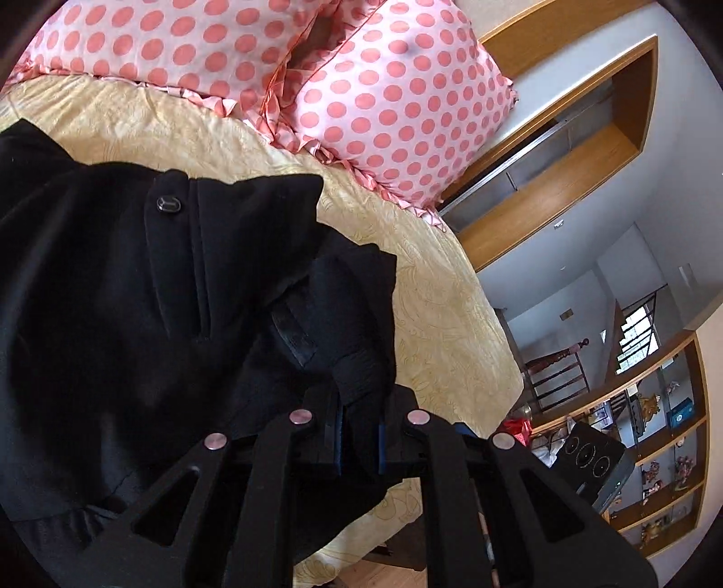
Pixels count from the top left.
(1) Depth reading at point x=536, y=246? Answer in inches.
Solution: It's about 66.9 inches away.
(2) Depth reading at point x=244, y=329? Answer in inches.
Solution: It's about 5.7 inches away.
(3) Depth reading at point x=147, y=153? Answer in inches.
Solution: It's about 6.4 inches away.
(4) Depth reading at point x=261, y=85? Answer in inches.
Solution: It's about 10.7 inches away.
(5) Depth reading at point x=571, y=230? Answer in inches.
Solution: It's about 65.6 inches away.
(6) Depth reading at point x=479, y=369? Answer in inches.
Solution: It's about 15.5 inches away.
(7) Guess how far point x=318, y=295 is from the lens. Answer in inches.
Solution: It's 5.0 inches away.
